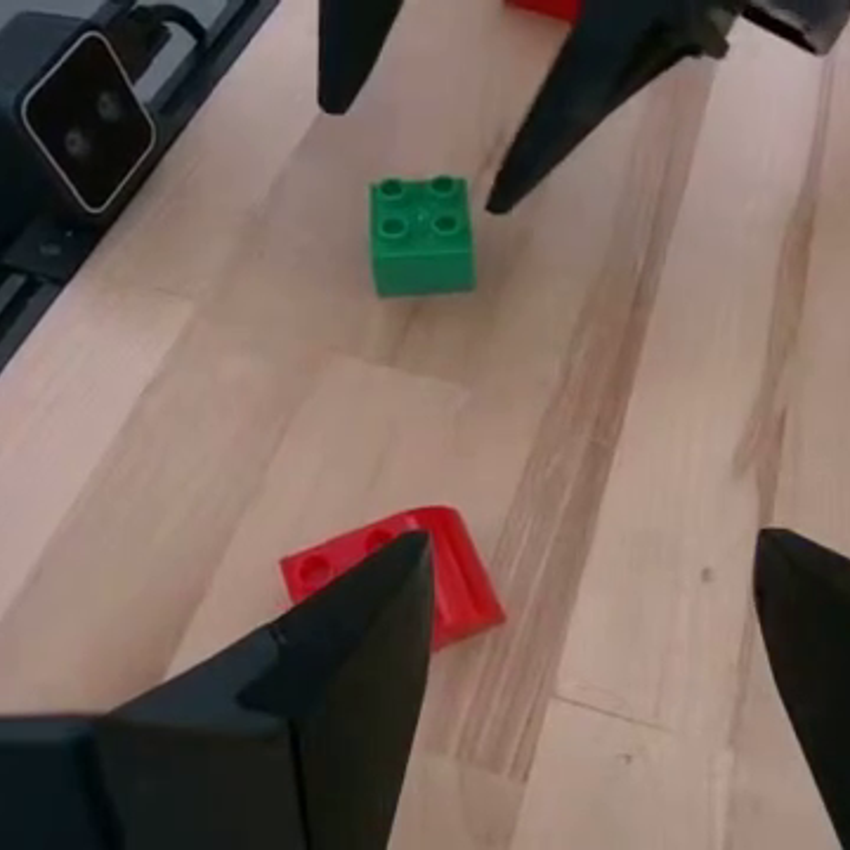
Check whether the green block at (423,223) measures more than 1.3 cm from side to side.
yes
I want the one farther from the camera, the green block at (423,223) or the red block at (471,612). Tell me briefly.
The green block lies farther out.
